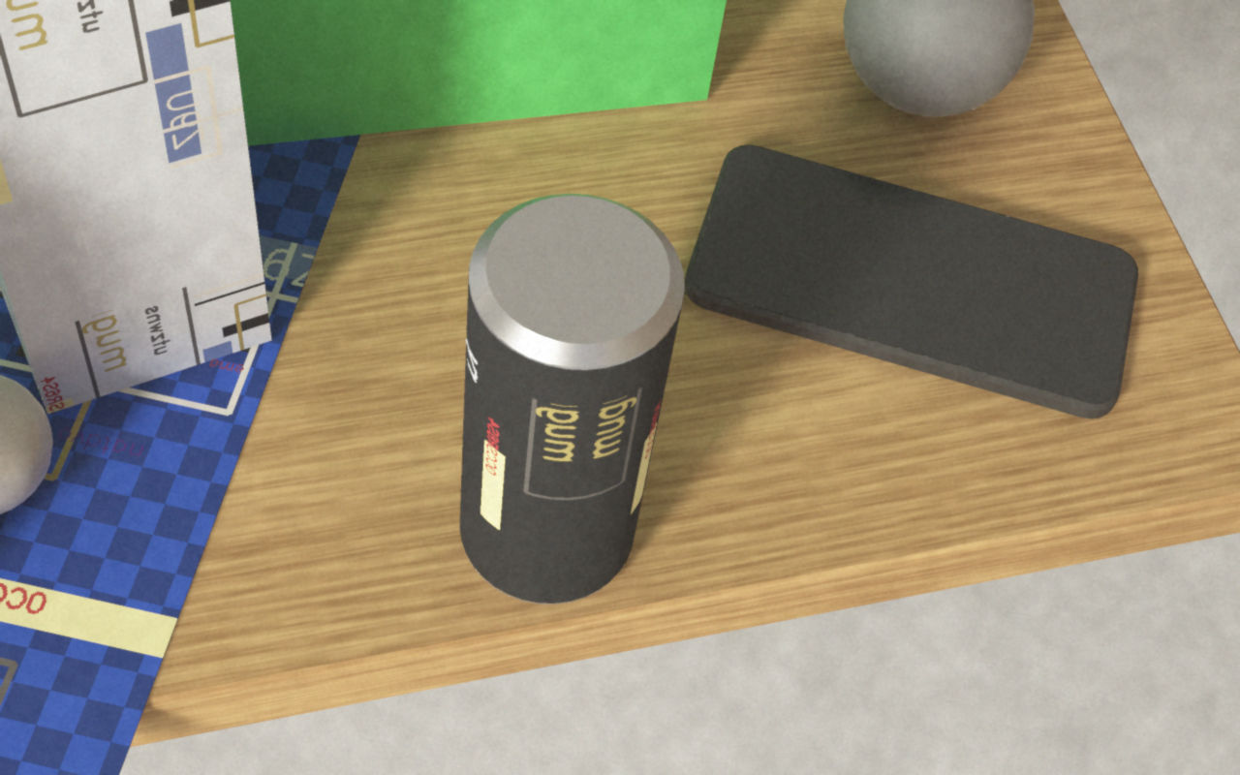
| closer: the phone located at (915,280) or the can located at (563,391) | The can. |
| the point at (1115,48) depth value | 75.7 in. |
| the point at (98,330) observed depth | 20.9 in. |
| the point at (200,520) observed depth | 21.2 in. |
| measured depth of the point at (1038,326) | 23.6 in. |
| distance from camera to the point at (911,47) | 24.0 in. |
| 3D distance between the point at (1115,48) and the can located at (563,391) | 64.0 in. |
